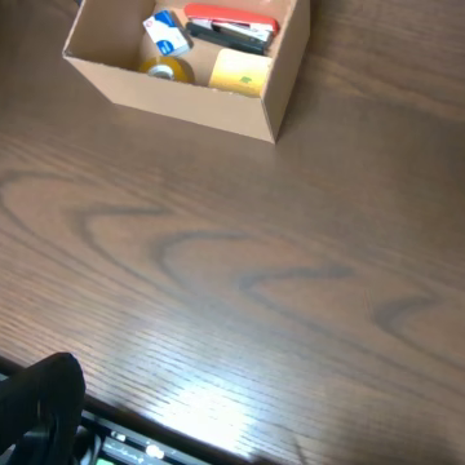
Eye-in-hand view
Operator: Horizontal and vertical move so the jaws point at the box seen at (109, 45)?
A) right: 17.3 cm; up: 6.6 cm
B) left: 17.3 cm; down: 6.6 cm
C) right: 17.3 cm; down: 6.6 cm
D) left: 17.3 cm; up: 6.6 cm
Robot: D)
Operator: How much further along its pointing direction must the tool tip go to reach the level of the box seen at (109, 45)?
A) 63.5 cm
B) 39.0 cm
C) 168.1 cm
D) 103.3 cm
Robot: B)
